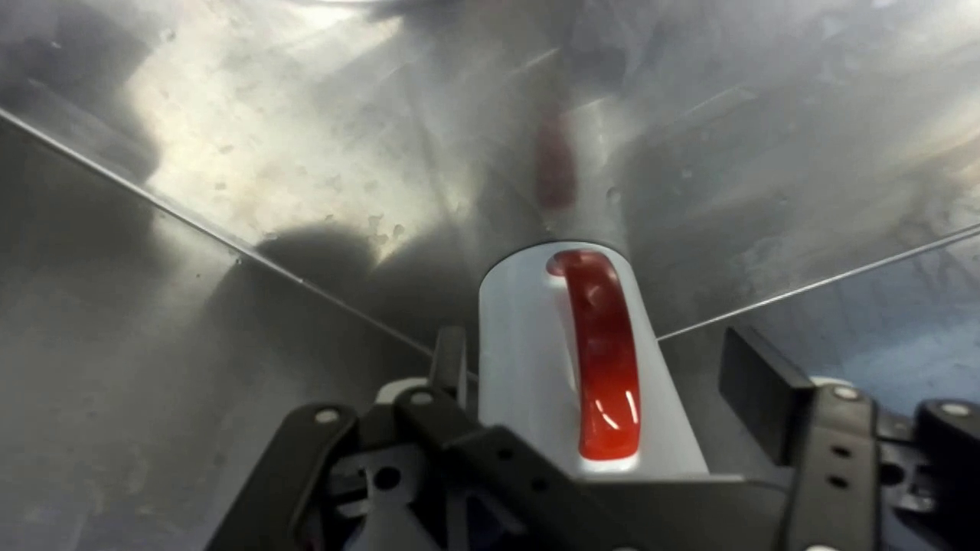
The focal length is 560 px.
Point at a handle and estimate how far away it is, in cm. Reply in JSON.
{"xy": [603, 331], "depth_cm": 16.9}
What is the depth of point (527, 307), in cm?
21.3
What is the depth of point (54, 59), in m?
0.153
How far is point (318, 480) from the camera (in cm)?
9.4
